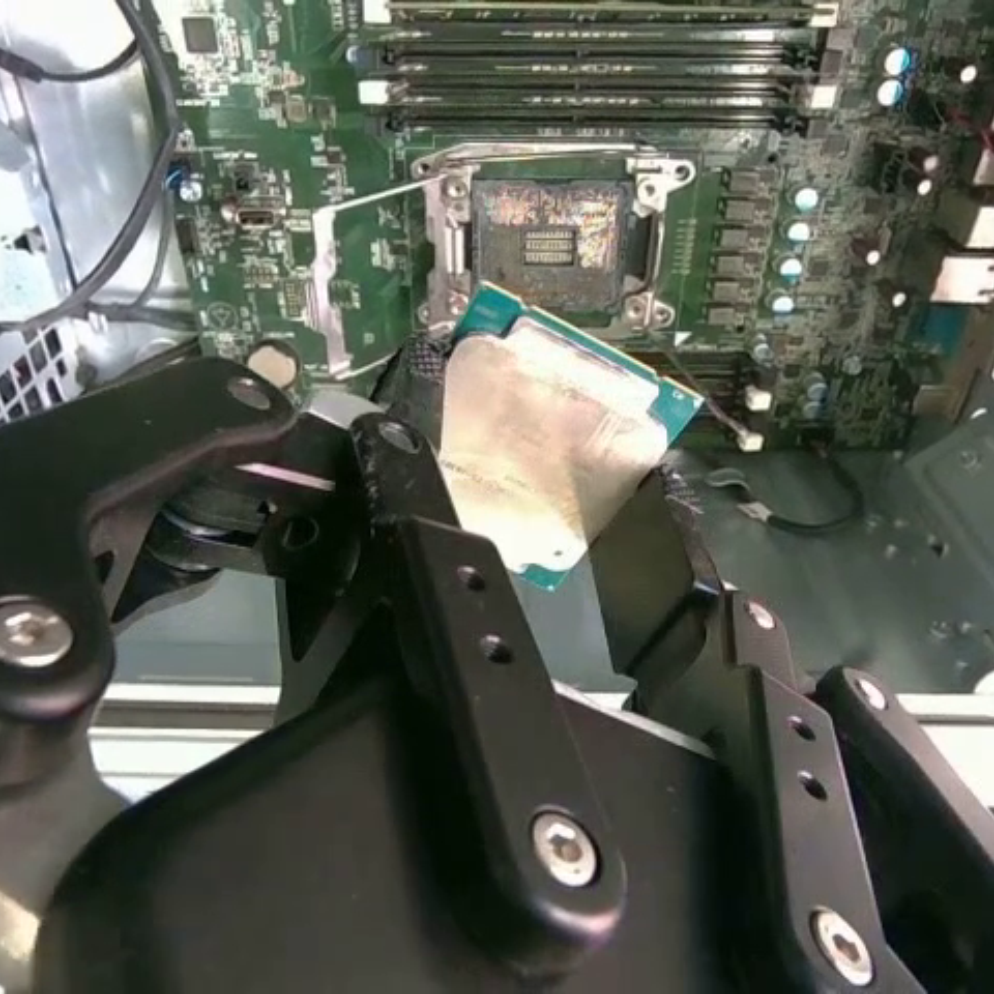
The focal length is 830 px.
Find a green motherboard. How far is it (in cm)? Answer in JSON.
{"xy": [729, 187], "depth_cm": 29.5}
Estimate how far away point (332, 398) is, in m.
0.125
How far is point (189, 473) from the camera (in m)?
0.089
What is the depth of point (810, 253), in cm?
31.4
